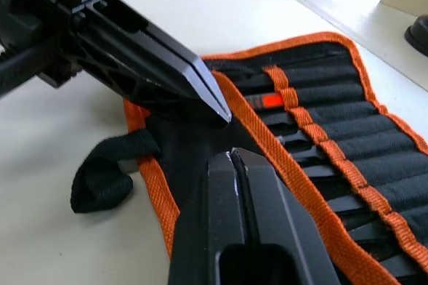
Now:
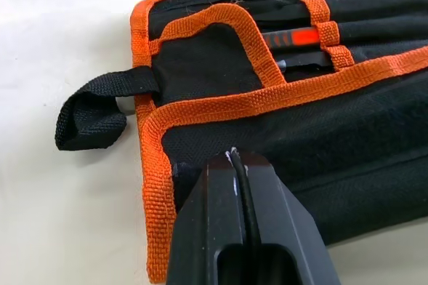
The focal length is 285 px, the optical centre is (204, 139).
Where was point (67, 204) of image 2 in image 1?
out of view
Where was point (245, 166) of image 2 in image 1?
on the gripper
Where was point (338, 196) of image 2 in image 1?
out of view
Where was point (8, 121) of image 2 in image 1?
out of view
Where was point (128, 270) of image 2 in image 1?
out of view
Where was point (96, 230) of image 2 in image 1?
out of view
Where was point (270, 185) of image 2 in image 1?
on the gripper
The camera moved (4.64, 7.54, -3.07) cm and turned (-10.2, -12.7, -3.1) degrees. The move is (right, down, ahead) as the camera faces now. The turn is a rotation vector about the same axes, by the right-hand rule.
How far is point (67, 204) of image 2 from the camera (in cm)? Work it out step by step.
Same point in image 1: out of view, so can't triangulate
Depth ≈ 10.3 cm
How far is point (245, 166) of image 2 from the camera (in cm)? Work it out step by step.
Same point in image 1: it moves with the camera, so can't triangulate
Depth ≈ 7.8 cm
